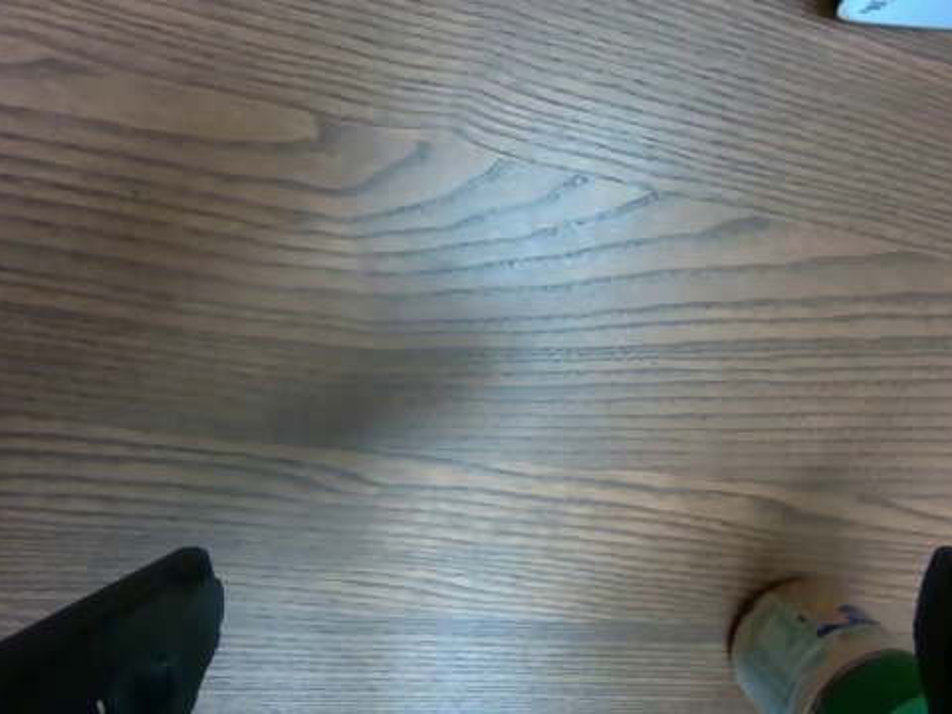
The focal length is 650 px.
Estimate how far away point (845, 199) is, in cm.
28.4
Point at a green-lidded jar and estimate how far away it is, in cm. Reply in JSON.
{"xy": [820, 661], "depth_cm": 26.3}
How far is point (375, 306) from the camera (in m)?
0.245
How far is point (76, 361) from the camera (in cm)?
22.4
